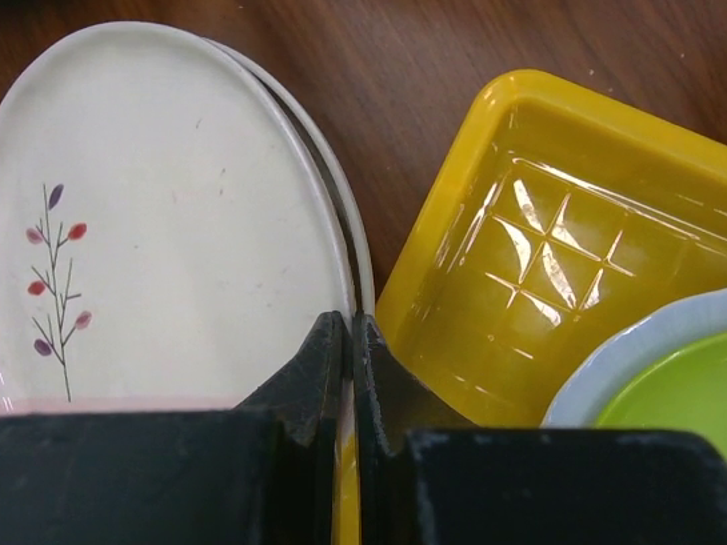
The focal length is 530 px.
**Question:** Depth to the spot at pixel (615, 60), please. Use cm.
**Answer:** 23.3 cm

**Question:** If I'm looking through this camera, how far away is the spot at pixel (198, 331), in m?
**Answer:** 0.187 m

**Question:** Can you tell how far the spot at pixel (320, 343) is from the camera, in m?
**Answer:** 0.115 m

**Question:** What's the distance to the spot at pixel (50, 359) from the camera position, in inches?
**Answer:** 8.6 in

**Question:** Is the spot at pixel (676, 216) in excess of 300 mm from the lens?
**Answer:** no

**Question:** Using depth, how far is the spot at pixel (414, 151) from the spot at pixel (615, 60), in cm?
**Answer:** 9.8 cm

